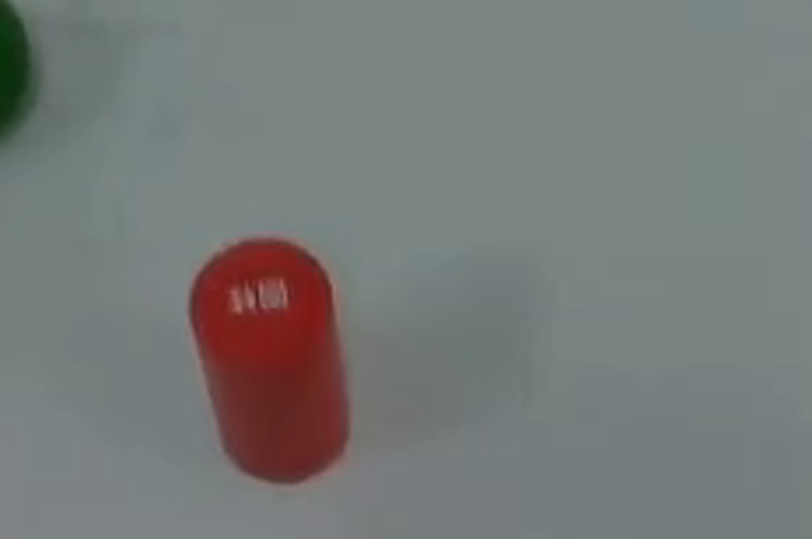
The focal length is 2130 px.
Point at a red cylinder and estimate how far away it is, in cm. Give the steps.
Location: (267, 320)
Endpoints: (205, 374), (336, 348)
Apparent size = √((336 − 205)² + (374 − 348)²) = 134 px
Real size ≈ 2.7 cm
Depth = focal length × real size / apparent size = 2130 × 2.7 / 134 = 42.9 cm
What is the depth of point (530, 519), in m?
0.47
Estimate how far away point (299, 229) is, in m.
0.51
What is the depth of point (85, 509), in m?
0.47
